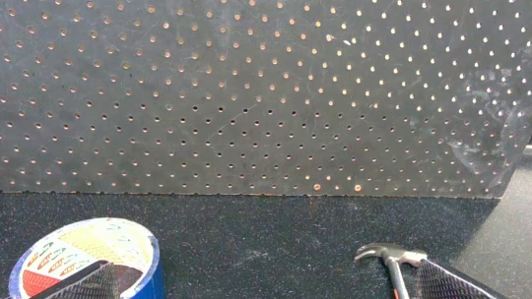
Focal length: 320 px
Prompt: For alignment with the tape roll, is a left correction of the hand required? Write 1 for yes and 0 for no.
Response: 1

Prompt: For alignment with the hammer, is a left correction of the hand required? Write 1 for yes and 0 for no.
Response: 0

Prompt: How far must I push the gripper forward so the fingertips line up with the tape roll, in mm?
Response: 123 millimeters.

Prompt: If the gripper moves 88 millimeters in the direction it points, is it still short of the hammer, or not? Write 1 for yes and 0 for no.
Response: 1

